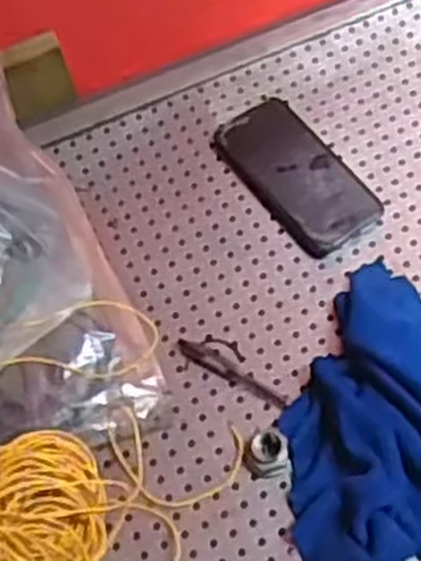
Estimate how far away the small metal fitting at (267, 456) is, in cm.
70.6
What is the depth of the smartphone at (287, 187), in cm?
84.4
